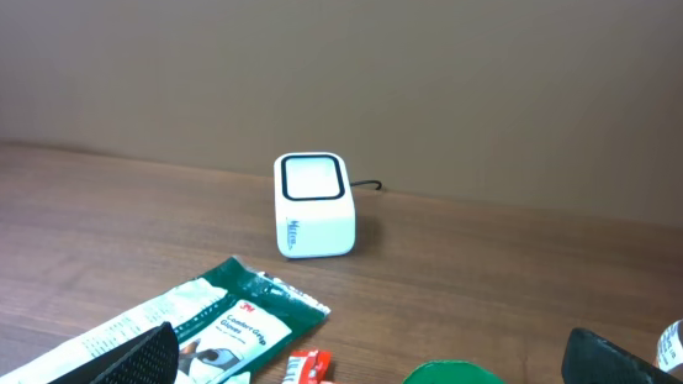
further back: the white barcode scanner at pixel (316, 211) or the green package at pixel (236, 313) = white barcode scanner
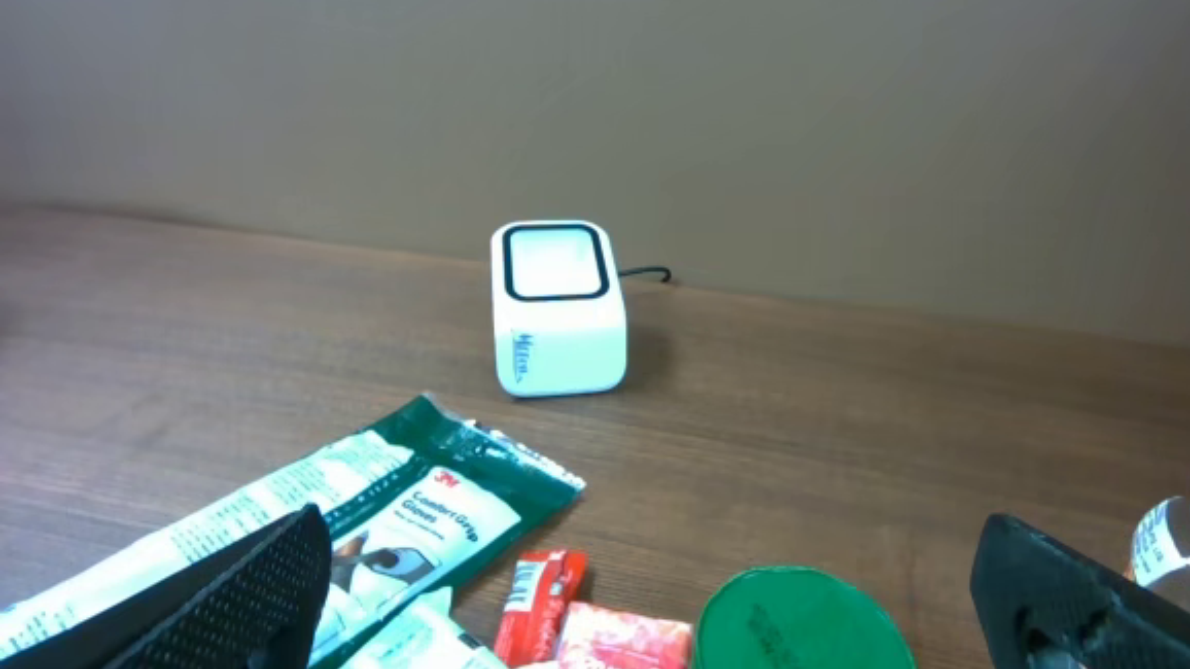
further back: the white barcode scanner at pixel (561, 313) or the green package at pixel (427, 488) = white barcode scanner
